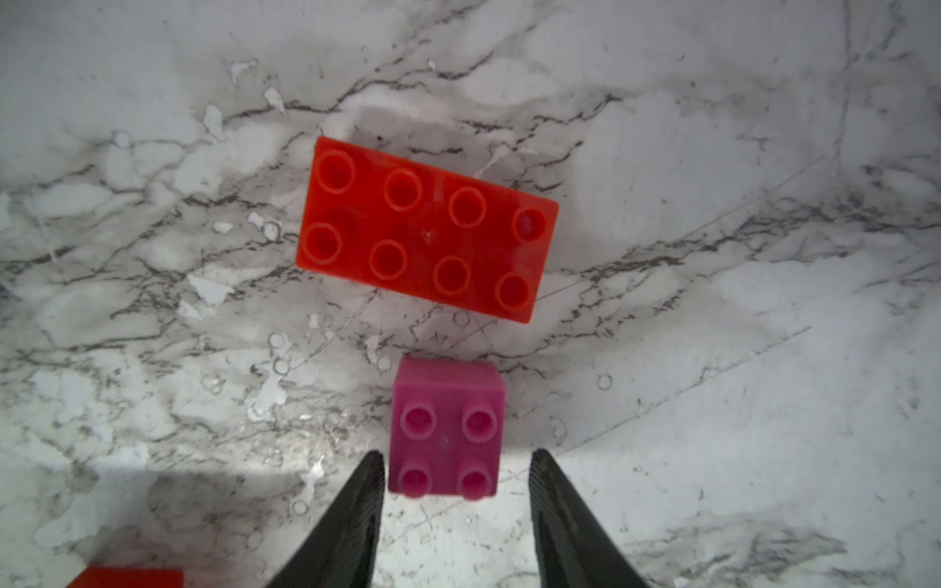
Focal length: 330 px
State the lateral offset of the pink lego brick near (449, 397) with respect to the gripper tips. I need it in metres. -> 0.003 left
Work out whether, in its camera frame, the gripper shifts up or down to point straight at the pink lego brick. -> up
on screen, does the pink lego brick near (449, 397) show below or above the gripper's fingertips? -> above
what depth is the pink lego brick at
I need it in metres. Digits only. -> 0.090
